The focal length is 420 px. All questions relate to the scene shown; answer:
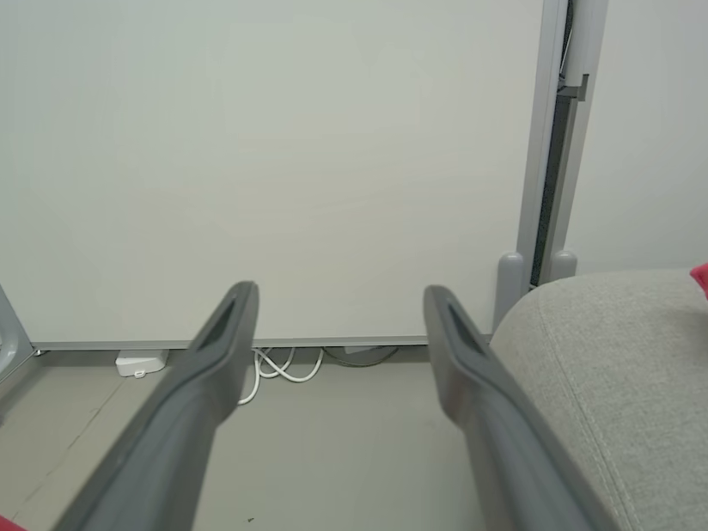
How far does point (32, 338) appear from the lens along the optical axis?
83.5cm

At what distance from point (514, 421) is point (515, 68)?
0.60m

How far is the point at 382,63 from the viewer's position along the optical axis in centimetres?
56.6

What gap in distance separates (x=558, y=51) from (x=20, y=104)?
2.545 ft

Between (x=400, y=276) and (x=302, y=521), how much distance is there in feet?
1.30

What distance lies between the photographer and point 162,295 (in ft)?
2.50

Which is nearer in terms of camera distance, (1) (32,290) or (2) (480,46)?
(2) (480,46)

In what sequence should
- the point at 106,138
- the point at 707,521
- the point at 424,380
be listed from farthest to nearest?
the point at 424,380 > the point at 106,138 > the point at 707,521

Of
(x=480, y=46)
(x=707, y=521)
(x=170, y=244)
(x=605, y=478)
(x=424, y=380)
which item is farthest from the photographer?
(x=424, y=380)

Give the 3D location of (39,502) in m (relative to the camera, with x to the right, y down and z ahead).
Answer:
(-0.477, 0.359, 0.599)

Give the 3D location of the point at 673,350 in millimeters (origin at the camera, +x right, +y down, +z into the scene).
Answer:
(223, 59, 290)

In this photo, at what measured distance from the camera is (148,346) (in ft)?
2.70

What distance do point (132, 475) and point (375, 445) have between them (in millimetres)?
659

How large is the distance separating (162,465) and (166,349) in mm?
925

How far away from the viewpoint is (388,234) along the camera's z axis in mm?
682

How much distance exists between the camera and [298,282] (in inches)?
28.90

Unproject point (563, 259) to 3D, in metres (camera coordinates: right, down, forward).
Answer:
(0.336, -0.009, 0.680)

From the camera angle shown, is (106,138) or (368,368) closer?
(106,138)

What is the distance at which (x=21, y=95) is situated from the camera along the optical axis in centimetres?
60.8

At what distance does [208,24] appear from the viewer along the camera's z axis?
0.55 metres

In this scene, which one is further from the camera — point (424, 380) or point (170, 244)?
point (424, 380)

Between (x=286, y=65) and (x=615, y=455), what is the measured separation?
0.56m

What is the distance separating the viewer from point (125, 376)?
0.85 m
